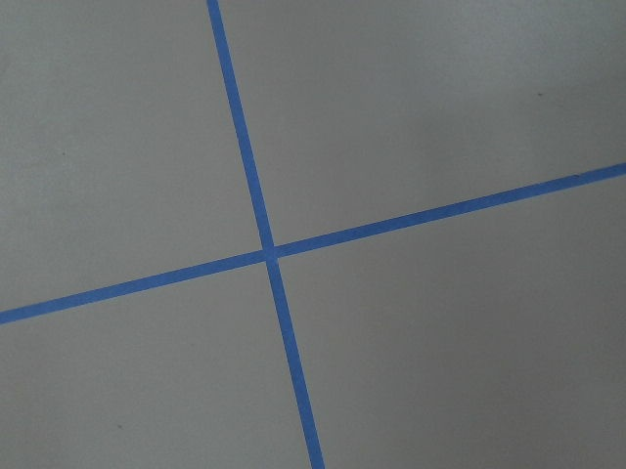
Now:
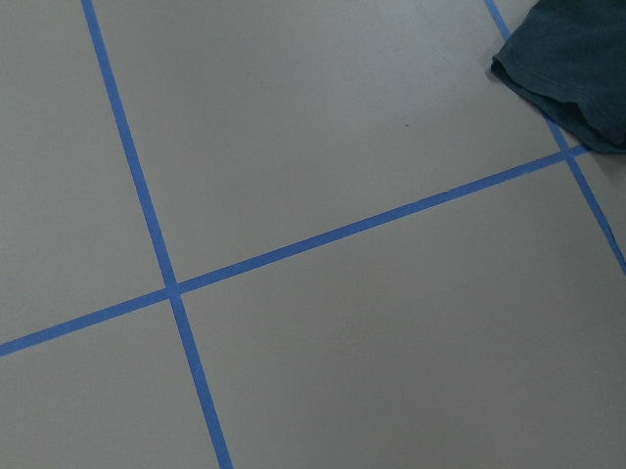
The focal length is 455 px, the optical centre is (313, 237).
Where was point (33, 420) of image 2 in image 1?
[125, 368]
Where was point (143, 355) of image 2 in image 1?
[235, 316]
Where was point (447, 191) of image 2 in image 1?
[579, 174]
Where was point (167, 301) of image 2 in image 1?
[263, 263]
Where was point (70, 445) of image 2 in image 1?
[159, 397]
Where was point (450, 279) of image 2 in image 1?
[572, 274]
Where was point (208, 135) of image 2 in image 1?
[318, 89]
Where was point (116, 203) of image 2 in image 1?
[218, 156]
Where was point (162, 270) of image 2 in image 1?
[260, 230]
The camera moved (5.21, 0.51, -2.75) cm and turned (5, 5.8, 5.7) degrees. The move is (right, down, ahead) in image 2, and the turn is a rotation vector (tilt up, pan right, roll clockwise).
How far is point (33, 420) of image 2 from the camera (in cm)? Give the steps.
Same point in image 1: (125, 368)
Lens distortion: small
Corrected for the turn = (125, 368) rotated by (-5, -5.8, -5.7) degrees = (79, 442)
Disparity in x = 79 - 33 = 46 px
Pixels from centre = 79 - 313 = -234 px
Depth = (focal length * move right - pixels from centre * move ahead) / disparity = (455 * 5.21 - (-234) * (-2.75)) / 46 = (2370.55 - 643.5) / 46 = 1727.05 / 46 = 37.5 cm
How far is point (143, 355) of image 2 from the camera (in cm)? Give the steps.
Same point in image 1: (235, 316)
Lens distortion: small
Corrected for the turn = (235, 316) rotated by (-5, -5.8, -5.7) degrees = (195, 370)
Disparity in x = 195 - 143 = 52 px
Pixels from centre = 195 - 313 = -118 px
Depth = (focal length * move right - pixels from centre * move ahead) / disparity = (455 * 5.21 - (-118) * (-2.75)) / 52 = (2370.55 - 324.5) / 52 = 2046.05 / 52 = 39.3 cm
